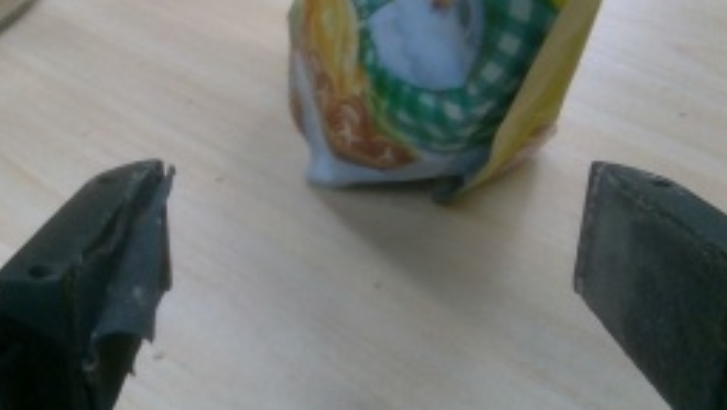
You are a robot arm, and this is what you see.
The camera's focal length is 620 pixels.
Between point x=683, y=363 and point x=403, y=253, the one more in the foreground is point x=683, y=363.
The z-distance from the camera to point x=411, y=193 is 185 mm.
Comparing how far point x=154, y=261 and point x=397, y=188 are from the camera, the farther is point x=397, y=188.
